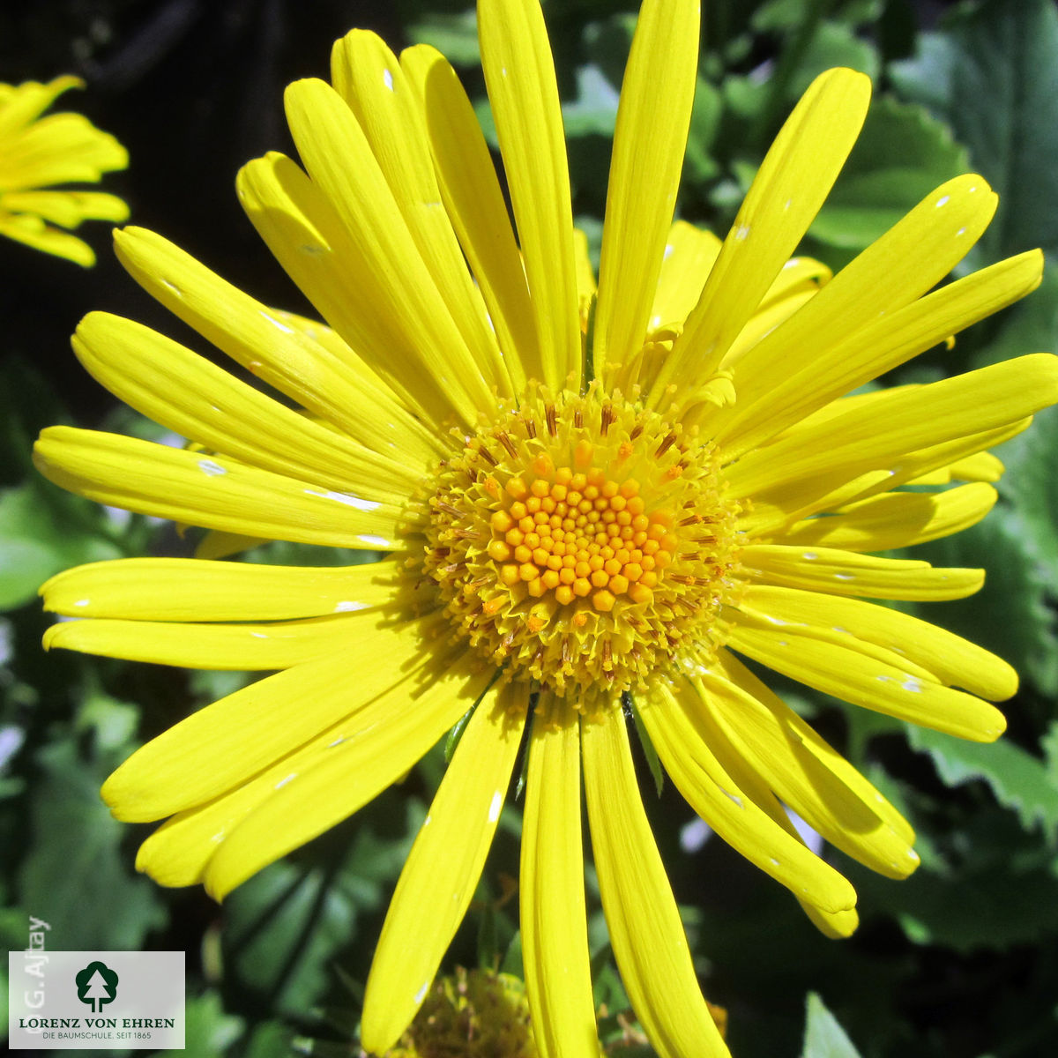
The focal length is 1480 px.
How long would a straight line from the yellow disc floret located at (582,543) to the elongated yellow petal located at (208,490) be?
2.1 cm.
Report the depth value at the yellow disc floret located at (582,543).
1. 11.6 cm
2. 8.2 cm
2.
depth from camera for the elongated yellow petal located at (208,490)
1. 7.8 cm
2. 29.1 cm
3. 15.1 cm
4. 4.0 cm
1.
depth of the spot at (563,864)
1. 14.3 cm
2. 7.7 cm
2.
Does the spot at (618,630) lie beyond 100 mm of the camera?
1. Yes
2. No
2.
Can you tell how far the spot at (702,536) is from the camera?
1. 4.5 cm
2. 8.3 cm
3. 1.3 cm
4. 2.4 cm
2.
